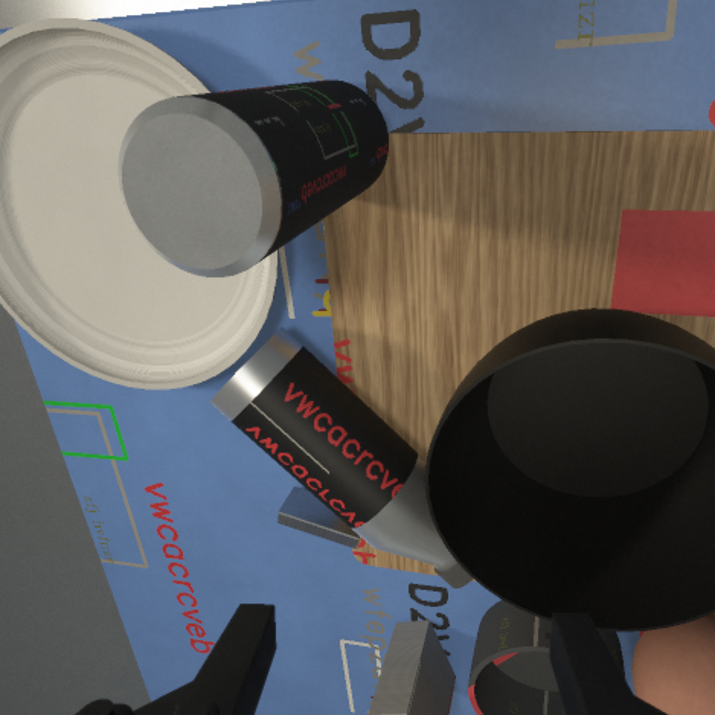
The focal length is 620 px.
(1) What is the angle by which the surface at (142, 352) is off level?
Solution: 21 deg.
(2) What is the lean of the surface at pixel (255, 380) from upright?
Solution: 58 deg.
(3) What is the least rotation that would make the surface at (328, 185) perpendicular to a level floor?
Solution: 0 deg.
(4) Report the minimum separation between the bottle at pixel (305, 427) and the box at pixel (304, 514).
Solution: 1.3 cm.
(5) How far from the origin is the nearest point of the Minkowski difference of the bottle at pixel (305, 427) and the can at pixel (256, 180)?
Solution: 7.0 cm.
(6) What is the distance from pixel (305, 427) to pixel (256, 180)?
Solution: 16.2 cm.
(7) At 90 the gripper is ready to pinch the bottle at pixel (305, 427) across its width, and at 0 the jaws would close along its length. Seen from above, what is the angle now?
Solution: 43 deg.
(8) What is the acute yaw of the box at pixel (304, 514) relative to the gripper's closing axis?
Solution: 11 deg.
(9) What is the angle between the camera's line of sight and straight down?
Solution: 31 deg.
